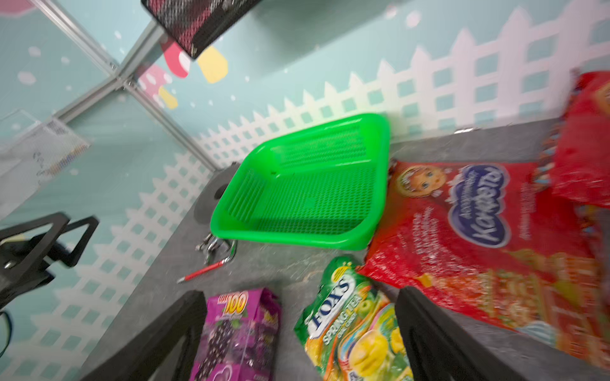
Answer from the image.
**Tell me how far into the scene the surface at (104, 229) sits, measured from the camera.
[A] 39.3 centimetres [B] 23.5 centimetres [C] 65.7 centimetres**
C

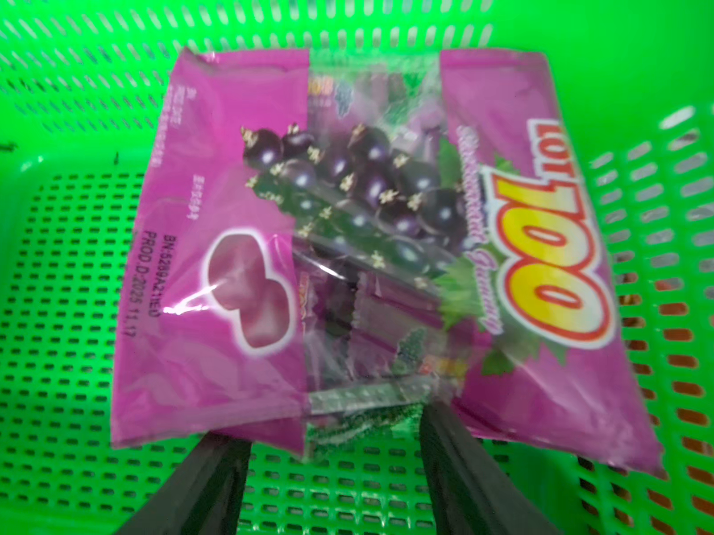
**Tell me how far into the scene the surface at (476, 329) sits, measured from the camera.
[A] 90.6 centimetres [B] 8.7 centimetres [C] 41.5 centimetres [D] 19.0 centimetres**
B

